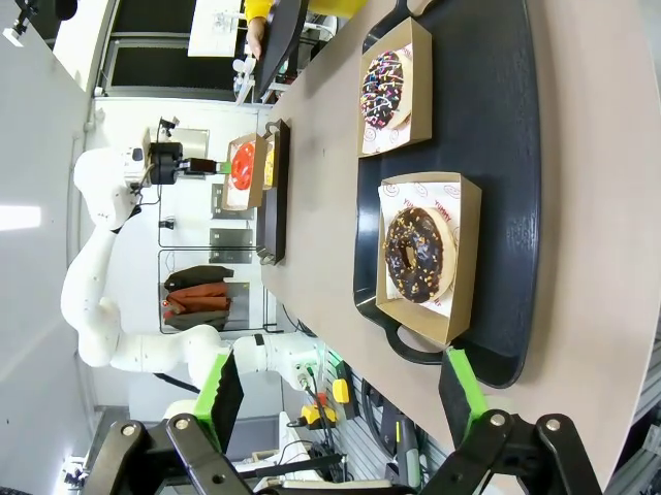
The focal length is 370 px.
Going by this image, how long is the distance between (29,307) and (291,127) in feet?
9.773

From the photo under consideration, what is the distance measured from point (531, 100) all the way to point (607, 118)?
2.75 inches

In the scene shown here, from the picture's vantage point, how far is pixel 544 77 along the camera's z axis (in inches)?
9.16

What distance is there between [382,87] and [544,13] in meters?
0.203

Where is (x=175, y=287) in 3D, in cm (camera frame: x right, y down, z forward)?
(-176.2, 34.8, 398.0)

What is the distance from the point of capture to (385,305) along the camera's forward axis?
0.413 m

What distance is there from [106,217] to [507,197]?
740 mm

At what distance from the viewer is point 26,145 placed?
2.209 m

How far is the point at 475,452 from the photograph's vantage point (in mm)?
79

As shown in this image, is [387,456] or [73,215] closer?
[387,456]

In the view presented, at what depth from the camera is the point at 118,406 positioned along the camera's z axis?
13.273ft

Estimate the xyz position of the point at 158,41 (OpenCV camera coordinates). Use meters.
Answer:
(-2.094, -2.611, 3.685)

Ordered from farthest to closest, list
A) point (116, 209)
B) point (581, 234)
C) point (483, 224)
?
point (116, 209), point (483, 224), point (581, 234)

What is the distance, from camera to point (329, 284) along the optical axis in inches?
26.01

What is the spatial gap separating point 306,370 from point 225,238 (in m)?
3.471

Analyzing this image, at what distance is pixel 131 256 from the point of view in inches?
153.18

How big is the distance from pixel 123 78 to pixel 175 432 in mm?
4858

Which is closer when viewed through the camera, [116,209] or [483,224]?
[483,224]

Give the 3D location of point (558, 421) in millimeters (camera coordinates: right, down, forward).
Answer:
(65, 47, 86)

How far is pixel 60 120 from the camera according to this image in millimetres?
2798

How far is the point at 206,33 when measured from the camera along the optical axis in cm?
272.4

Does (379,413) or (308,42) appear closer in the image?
(379,413)

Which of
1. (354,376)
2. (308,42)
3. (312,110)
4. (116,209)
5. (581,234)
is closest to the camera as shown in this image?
(581,234)
